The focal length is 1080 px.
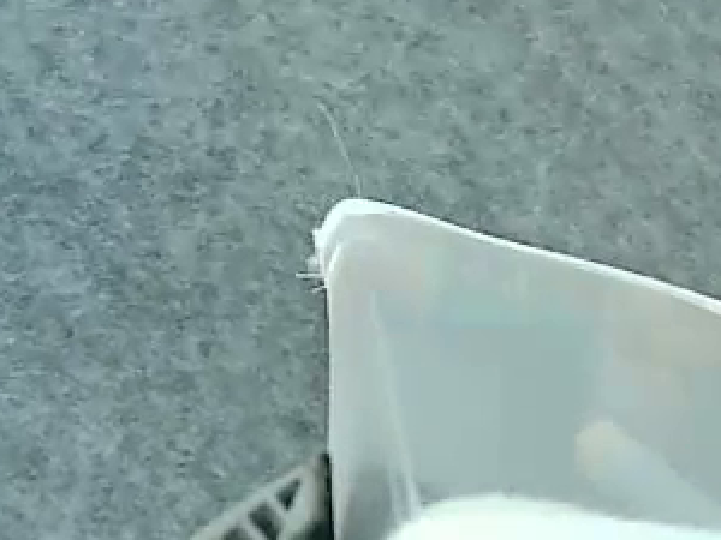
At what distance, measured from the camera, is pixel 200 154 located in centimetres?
27.8

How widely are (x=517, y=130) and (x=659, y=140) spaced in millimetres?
38

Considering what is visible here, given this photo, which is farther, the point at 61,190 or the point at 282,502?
the point at 61,190

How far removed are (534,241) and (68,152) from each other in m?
0.117

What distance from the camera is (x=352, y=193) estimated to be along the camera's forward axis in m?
0.277

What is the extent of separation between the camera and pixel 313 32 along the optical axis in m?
0.292

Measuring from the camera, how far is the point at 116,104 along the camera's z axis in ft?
0.922

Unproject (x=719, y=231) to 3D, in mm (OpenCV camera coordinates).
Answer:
(94, -10, 280)

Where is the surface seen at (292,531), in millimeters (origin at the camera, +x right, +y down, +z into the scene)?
(-8, 29, 118)

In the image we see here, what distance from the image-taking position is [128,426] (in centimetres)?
25.4

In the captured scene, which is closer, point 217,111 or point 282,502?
point 282,502

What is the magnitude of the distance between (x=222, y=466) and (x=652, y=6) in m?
0.172

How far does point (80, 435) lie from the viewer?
252 mm

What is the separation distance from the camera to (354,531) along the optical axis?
12.9 centimetres

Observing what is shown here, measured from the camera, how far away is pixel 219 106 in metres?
0.283

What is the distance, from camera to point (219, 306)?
0.265 m

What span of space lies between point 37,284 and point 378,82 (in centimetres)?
9.9

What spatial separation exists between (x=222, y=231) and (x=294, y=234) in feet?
0.057

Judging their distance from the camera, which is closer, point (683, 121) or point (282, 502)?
point (282, 502)

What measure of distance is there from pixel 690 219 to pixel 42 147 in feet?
0.538

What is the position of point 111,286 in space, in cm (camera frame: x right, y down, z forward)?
(-5.9, 0.4, 26.4)
